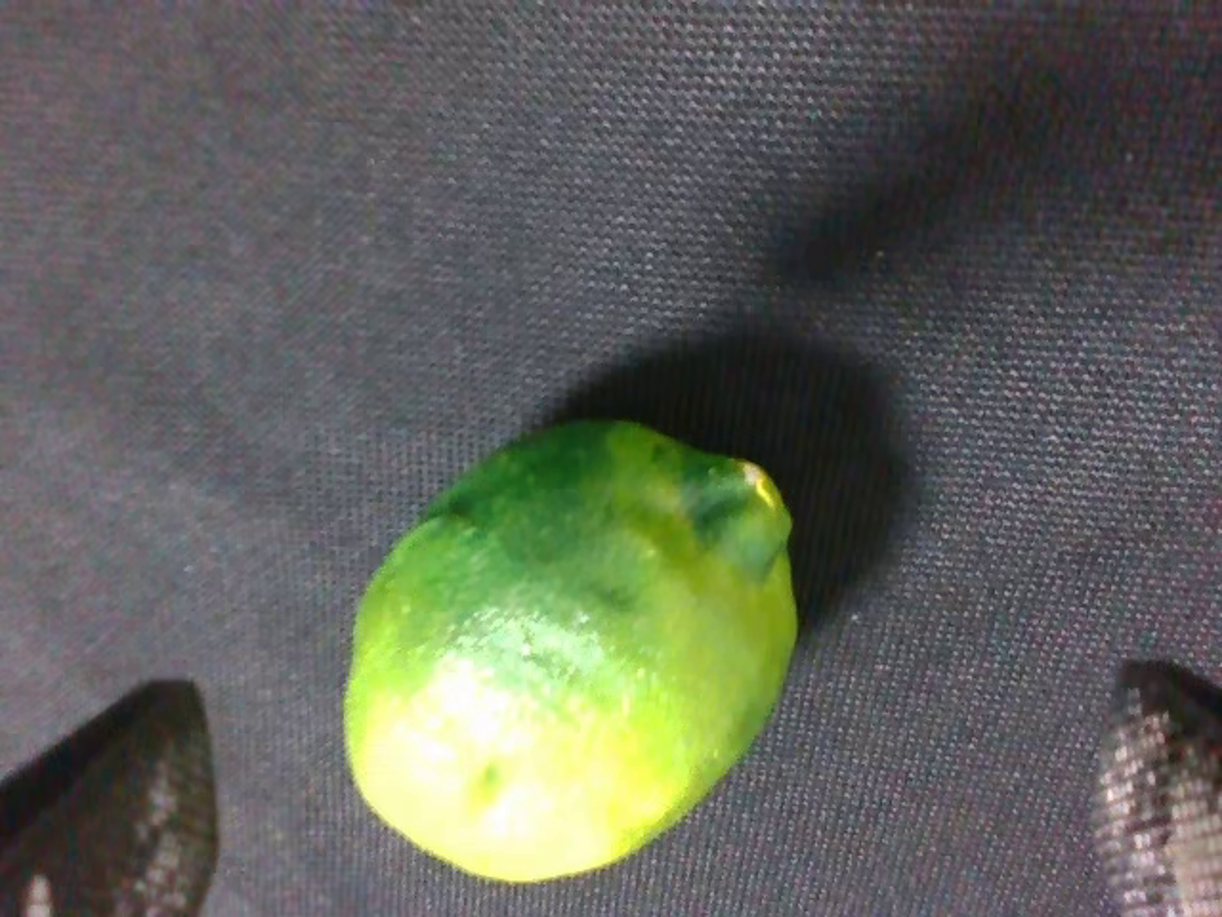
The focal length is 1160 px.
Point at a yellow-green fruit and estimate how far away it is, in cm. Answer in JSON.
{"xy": [575, 635], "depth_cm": 15.8}
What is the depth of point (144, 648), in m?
0.241
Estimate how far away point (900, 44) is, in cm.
17.2
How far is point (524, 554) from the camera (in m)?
0.162
